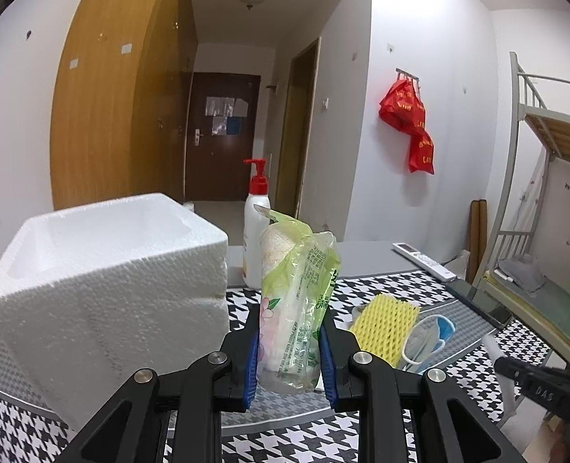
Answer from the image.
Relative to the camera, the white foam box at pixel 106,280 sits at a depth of 0.1 meters.
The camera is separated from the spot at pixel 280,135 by 2.8 meters.
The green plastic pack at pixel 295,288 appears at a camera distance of 0.1 meters.
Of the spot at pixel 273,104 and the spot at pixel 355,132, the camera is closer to the spot at pixel 355,132.
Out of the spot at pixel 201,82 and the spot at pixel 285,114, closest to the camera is the spot at pixel 285,114.
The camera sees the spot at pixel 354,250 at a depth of 0.6 meters.
